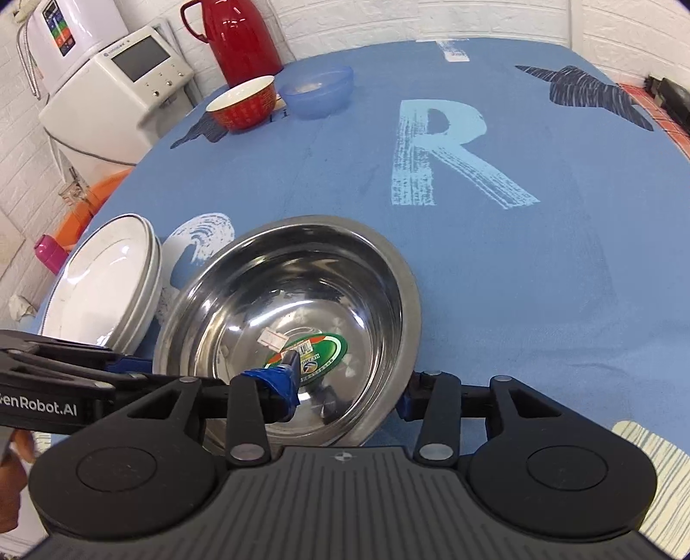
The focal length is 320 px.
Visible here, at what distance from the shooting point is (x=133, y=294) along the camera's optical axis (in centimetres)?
19.8

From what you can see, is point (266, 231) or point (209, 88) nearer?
point (266, 231)

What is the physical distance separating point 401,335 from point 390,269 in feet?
0.101

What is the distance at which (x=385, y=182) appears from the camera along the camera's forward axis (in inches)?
10.19

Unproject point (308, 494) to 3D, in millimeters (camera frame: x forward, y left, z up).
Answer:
(45, 6, -36)

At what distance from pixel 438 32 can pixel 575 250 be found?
638 mm

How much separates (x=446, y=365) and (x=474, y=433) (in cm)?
4.2

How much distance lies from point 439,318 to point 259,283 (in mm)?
104

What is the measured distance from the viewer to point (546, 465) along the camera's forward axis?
45mm

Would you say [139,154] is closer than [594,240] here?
No

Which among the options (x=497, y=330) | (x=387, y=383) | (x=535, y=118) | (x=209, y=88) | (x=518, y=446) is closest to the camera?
(x=518, y=446)

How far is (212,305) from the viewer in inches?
6.71

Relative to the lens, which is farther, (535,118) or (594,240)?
(535,118)

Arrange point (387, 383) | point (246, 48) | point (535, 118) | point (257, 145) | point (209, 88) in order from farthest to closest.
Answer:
1. point (209, 88)
2. point (246, 48)
3. point (257, 145)
4. point (535, 118)
5. point (387, 383)

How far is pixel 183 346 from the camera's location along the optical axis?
15.3 centimetres

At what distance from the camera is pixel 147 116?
0.580 meters

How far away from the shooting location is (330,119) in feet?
1.186

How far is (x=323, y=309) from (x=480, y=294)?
92mm

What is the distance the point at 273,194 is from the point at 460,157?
176 millimetres

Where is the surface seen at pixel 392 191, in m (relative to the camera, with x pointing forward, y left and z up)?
(0.250, -0.038, 0.071)

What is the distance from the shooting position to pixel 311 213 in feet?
0.851

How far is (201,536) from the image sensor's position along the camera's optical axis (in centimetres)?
3.2

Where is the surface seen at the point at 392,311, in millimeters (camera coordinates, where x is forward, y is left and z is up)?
(132, -19, -13)
